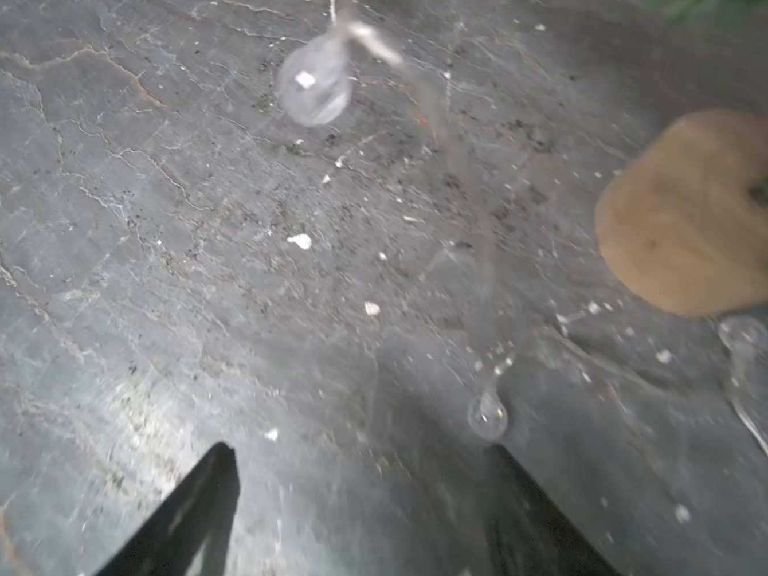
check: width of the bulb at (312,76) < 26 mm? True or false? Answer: False.
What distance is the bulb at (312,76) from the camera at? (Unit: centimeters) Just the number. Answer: 25.0
